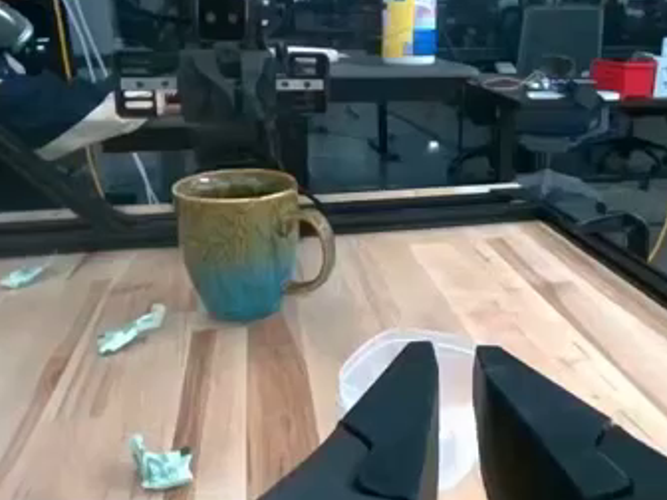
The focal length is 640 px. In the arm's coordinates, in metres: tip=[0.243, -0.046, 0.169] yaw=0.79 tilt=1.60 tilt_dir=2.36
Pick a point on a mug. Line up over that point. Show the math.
Mug: pixel (243, 241)
Spot straight below the gripper: below the picture
Offset right in the picture ≈ -0.138 m
Offset up in the picture ≈ 0.381 m
Picture right, in the arm's axes = (cos(yaw), sin(yaw)) = (cos(0.79), sin(0.79)) = (0.704, 0.710)
Picture up, in the arm's axes = (-sin(yaw), cos(yaw)) = (-0.710, 0.704)
Move = offset right × picture right + offset up × picture up = -0.138 × (0.704, 0.710) + 0.381 × (-0.710, 0.704) = (-0.368, 0.170) m
Target = tip + move = (0.243, -0.046) + (-0.368, 0.170) = (-0.125, 0.124) m
Length of the move = √((-0.368)² + 0.170²) = 0.405 m
Lined up already (within 0.02 m)? 0.405 ≥ 0.02, so no
